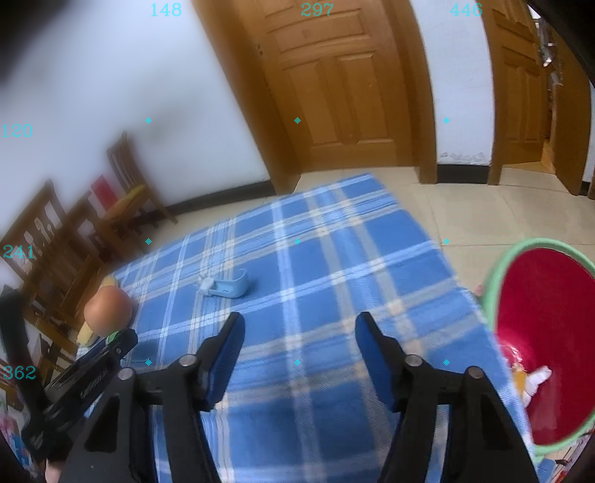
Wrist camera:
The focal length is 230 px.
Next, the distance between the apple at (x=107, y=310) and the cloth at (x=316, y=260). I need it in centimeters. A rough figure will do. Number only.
26
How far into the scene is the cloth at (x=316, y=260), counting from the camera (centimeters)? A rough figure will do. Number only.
22
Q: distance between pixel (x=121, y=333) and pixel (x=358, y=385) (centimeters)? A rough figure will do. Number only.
21
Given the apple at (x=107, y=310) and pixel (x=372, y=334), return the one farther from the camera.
apple at (x=107, y=310)
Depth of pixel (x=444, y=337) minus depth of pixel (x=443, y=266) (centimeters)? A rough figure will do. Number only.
-4
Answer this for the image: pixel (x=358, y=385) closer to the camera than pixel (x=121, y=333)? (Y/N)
Y
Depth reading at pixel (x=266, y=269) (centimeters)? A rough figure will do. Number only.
23
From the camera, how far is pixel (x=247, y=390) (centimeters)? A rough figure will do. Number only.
15
